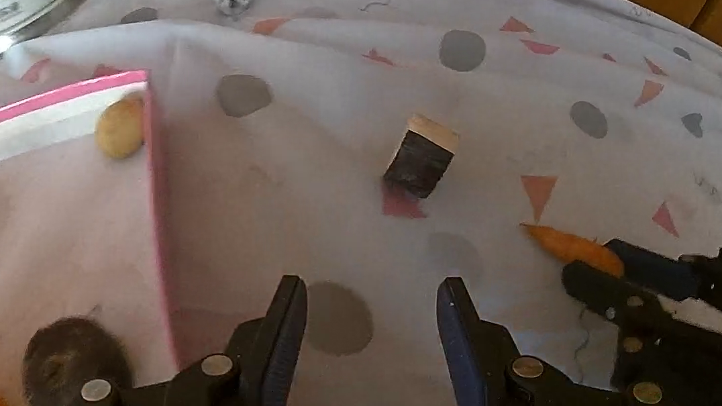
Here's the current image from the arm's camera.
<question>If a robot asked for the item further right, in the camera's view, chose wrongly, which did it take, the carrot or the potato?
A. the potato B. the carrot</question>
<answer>A.</answer>
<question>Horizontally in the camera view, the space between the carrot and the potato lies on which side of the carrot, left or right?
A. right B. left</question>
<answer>B.</answer>
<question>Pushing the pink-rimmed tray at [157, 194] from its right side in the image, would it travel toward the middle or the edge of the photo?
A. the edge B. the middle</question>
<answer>A.</answer>
